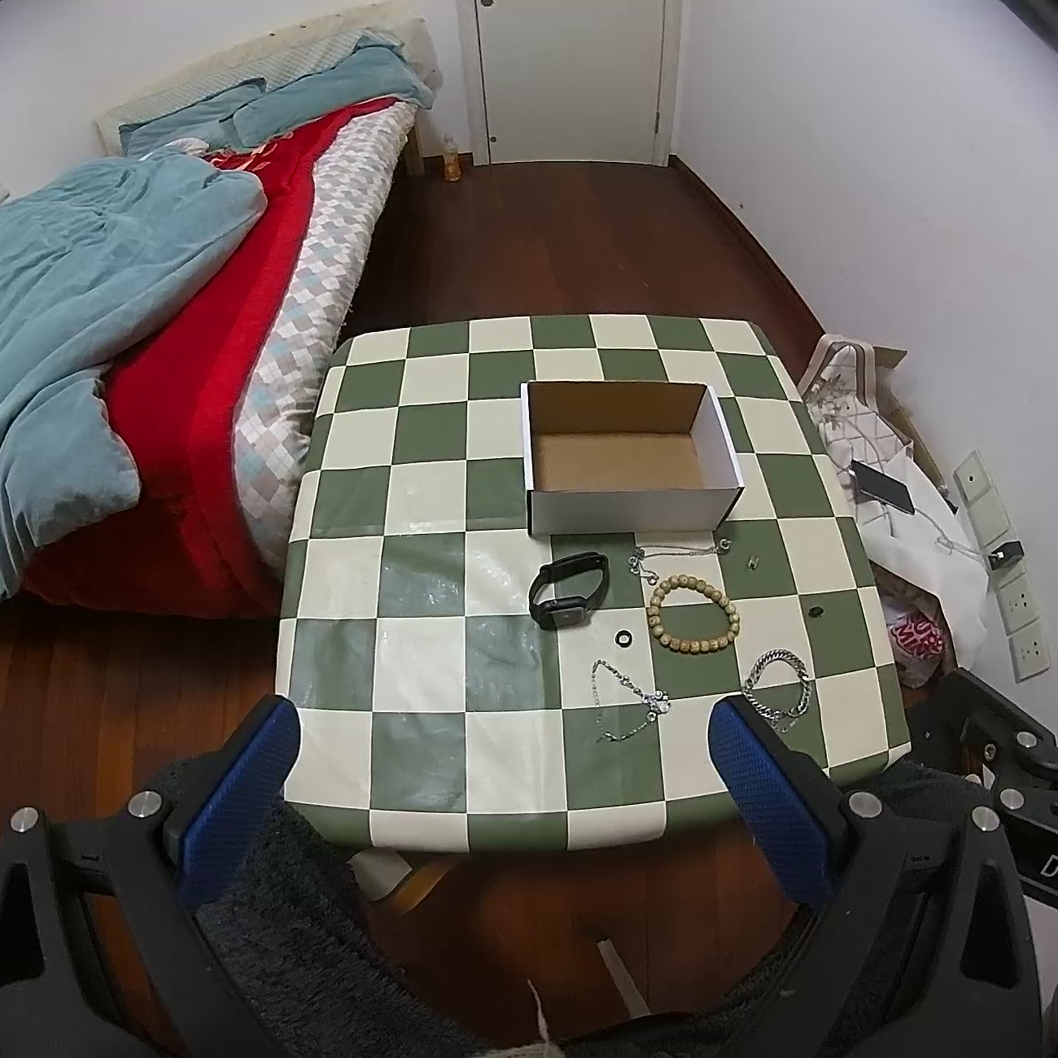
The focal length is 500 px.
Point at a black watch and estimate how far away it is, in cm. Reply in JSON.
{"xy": [567, 611], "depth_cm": 37.9}
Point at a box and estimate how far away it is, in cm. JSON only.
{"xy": [617, 456], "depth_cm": 47.1}
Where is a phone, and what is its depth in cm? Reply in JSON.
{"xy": [874, 483], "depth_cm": 71.4}
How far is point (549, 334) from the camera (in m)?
0.558
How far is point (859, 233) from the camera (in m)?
0.804
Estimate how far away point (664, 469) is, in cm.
46.2
